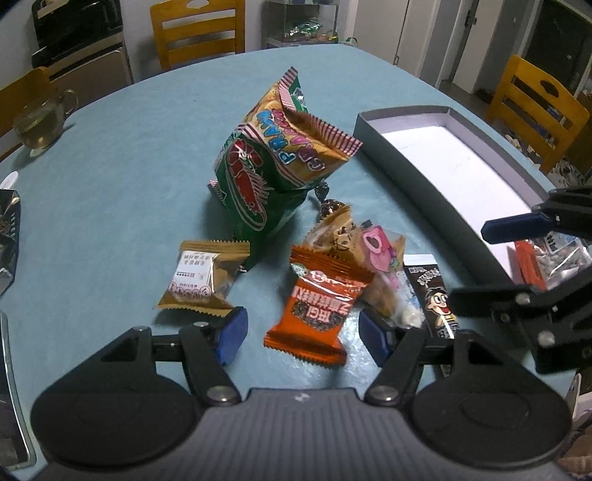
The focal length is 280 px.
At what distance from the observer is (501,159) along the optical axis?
29.0 centimetres

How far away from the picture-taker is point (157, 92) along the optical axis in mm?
382

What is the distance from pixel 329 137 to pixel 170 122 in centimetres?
27.8

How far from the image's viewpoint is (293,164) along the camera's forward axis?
0.157 metres

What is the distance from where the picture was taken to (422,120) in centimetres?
33.5

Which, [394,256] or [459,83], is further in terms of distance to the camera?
[459,83]

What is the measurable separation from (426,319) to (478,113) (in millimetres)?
3053

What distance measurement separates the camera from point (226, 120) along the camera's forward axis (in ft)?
1.056

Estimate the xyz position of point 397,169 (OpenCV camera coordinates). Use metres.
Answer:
(0.099, -0.075, 0.255)

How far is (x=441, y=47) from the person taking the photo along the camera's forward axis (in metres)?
1.826

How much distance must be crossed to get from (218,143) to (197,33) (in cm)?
106.3

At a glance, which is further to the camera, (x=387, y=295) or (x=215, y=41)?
(x=215, y=41)

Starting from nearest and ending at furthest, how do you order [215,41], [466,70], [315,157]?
[315,157]
[215,41]
[466,70]

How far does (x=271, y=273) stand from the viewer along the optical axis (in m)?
0.206

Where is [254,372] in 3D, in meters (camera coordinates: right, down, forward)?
(-0.029, 0.084, 0.163)

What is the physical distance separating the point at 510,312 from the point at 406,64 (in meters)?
2.682

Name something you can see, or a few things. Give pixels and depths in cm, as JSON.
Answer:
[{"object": "orange seed packet", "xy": [318, 307], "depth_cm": 16.6}, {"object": "tall green prawn-cracker bag", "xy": [274, 163], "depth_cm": 16.0}, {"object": "brown pastry packet", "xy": [202, 278], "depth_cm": 16.7}, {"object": "pink candy bag", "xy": [381, 259], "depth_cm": 17.7}, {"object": "black cartoon bar", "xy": [431, 292], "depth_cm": 19.0}, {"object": "grey open box", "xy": [374, 139], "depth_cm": 26.9}]

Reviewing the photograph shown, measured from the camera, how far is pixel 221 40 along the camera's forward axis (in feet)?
3.131
